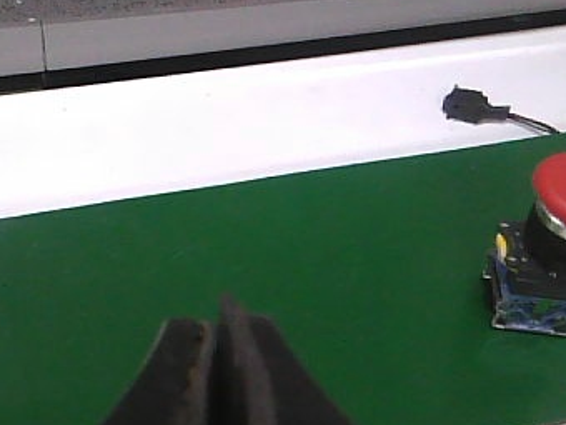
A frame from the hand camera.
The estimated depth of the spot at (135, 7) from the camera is 0.501 m.
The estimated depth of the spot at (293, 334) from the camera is 0.340 m.
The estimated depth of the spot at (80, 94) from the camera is 0.528 m.
